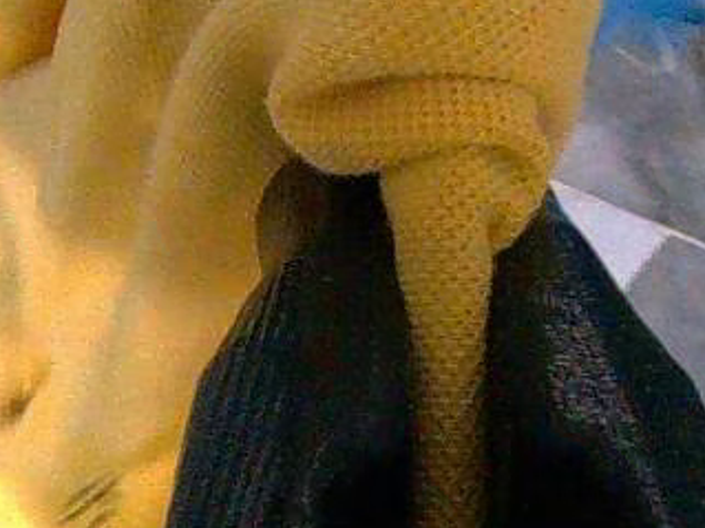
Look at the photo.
What is the depth value of the surface at <257, 210>? Roughly is fine. Say it as you would aloud.
Answer:
nine centimetres
What is the depth value of the surface at <166, 164>? Roughly is fine. Say it as you would aloud.
Answer:
nine centimetres
What is the depth value of the surface at <540, 175>? Roughly is fine. Say it as you would aloud.
Answer:
seven centimetres
What is the depth value of the surface at <447, 266>? Roughly is fine. Say it as you would aloud.
Answer:
seven centimetres
What is the depth value of the surface at <427, 407>? Roughly is fine. Say it as you would aloud.
Answer:
seven centimetres
What is the depth value of the surface at <385, 286>? Roughly is fine. Say it as you would aloud.
Answer:
seven centimetres
What distance separates the surface at <522, 235> from the camera? Roughly is fine. Say it as you would aloud.
Answer:
seven centimetres
